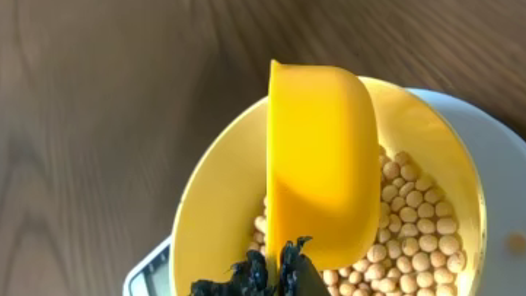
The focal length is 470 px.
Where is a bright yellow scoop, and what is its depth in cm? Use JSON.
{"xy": [321, 181], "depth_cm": 12.6}
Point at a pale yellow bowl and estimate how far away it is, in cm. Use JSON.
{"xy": [225, 193], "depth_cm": 20.9}
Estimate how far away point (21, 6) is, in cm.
62.6
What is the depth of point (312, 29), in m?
0.330
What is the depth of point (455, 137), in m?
0.150
